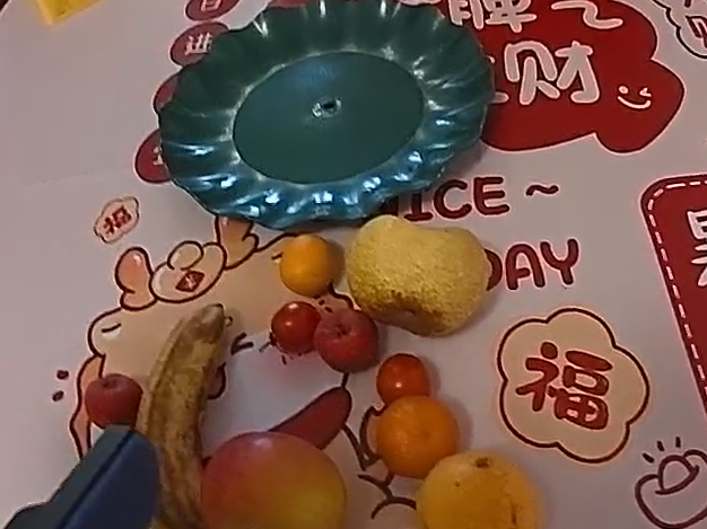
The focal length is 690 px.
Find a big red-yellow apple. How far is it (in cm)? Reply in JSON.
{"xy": [275, 505], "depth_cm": 27.0}
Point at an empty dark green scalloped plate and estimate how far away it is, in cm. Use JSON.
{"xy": [325, 118], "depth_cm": 48.2}
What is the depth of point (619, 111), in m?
0.484
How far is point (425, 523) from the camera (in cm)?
28.0
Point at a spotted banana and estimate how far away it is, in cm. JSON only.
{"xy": [182, 426], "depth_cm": 31.9}
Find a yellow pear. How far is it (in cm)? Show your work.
Pixel: (419, 274)
Edge pixels: (342, 265), (488, 289)
Size in pixels = sqrt((488 - 342)**2 + (289 - 265)**2) = 148 px
Actual size ~ 7.5 cm
Distance = focal length * actual size / size in pixels = 690 * 7.5 / 148 = 35.0 cm
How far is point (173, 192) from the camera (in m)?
0.459
